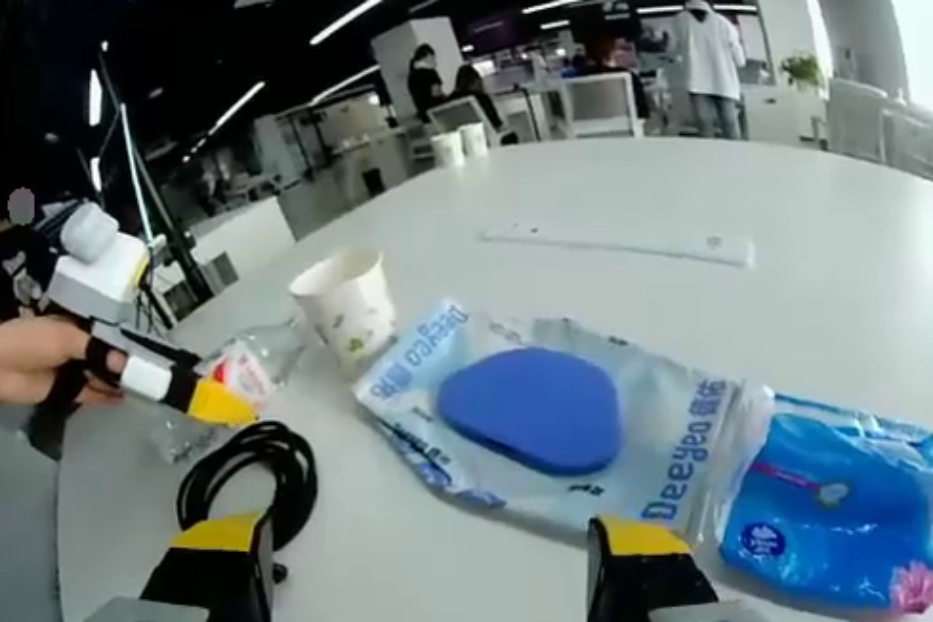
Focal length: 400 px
For my lab report, what is the width of the cup @ column 340, row 294? About 5.7 cm
what depth is the cup @ column 340, row 294 at About 24.5 cm
Can you measure the cup @ column 340, row 294 to the long white power strip @ column 722, row 250? About 32.3 cm
